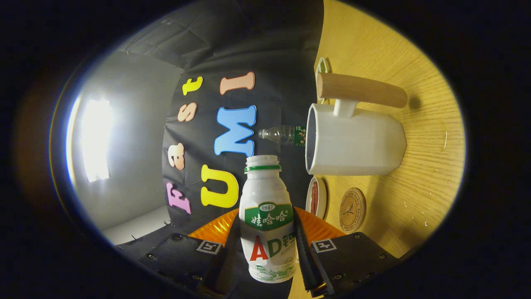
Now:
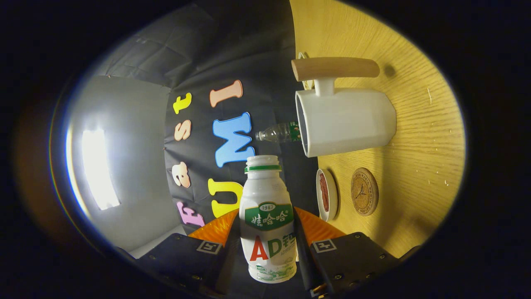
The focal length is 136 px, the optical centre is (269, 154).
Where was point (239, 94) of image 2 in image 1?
[249, 86]
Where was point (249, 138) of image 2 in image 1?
[251, 132]
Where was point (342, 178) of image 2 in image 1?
[335, 192]
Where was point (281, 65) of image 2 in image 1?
[298, 65]
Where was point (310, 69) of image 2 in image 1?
[336, 88]
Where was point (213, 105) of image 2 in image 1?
[222, 93]
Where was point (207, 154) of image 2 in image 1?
[206, 140]
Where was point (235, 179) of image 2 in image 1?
[230, 170]
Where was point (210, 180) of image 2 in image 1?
[204, 166]
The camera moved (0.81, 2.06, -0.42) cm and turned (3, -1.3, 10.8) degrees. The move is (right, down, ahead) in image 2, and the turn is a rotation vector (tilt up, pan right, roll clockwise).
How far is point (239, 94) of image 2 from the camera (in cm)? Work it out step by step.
Same point in image 1: (249, 86)
Lens distortion: too large to triangulate
Depth by eye ≈ 83.3 cm
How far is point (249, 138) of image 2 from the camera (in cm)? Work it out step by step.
Same point in image 1: (251, 132)
Lens distortion: small
Corrected for the turn = (251, 132) rotated by (-3, 1.3, -10.8) degrees = (251, 143)
Disparity in y = 143 − 138 = 5 px, too small to triangulate
Depth by eye ≈ 82.2 cm
